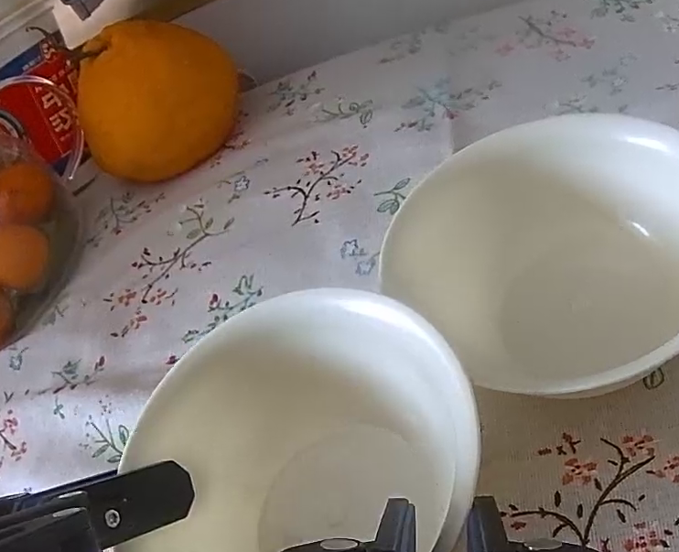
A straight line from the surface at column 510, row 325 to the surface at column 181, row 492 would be 0.127 meters long.
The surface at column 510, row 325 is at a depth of 0.236 meters.
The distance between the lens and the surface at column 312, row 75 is 0.428 meters.
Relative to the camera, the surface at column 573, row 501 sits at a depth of 0.184 meters.
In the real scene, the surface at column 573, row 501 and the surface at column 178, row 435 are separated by 0.116 meters, point to point.
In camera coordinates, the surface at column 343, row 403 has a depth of 0.184 meters.
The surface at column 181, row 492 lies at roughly 0.178 meters from the camera.
